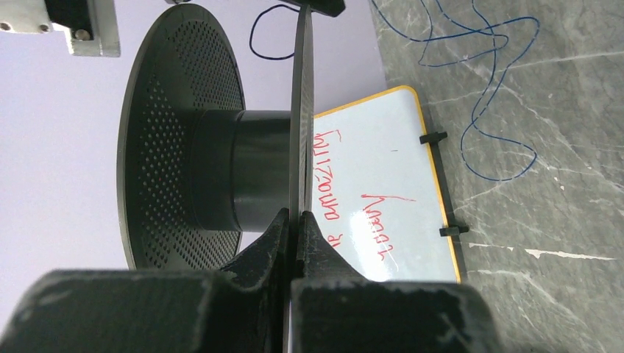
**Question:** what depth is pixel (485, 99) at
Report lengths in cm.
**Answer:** 40.5 centimeters

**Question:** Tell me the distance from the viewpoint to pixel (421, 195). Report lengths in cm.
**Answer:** 52.1 centimeters

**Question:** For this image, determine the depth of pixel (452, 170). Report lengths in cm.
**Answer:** 50.3 centimeters

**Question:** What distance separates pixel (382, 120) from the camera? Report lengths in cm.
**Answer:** 54.8 centimeters

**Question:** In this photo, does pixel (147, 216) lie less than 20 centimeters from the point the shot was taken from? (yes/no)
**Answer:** Yes

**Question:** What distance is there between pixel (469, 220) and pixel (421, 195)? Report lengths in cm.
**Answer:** 8.0 centimeters

